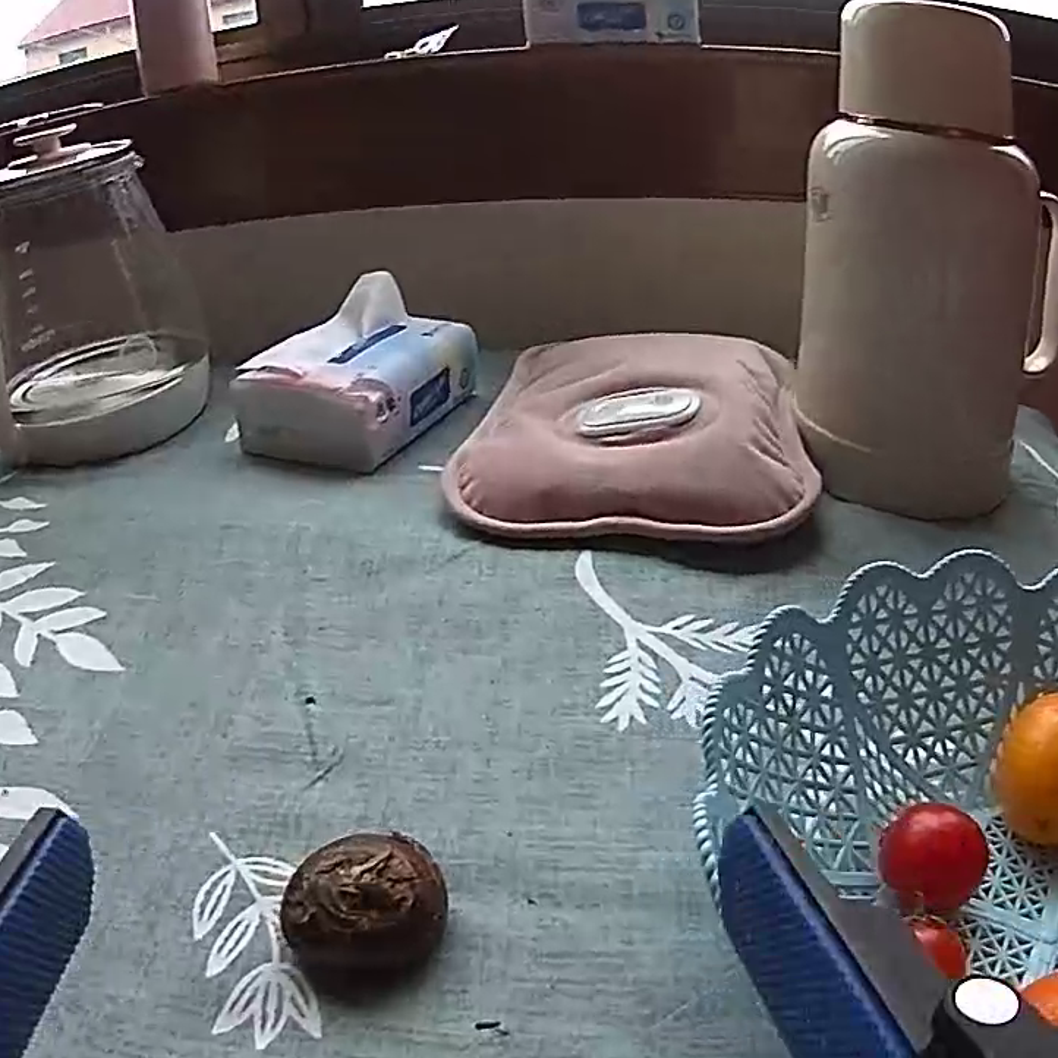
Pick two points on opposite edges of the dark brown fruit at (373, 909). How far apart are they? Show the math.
Physical size ≈ 4.1 cm
Endpoints: (280, 909), (446, 909)
Size in the image = 446 − 280 = 166 px
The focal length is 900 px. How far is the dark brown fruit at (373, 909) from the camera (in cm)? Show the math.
Distance from the camera = focal length × physical size / size in the image = 900 × 4.1 / 166 = 22.2 cm
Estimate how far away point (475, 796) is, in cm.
26.3
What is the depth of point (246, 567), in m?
0.39
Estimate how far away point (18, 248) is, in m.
0.49
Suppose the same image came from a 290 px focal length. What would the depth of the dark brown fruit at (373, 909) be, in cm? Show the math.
Distance from the camera = focal length × physical size / size in the image = 290 × 4.1 / 166 = 7.2 cm
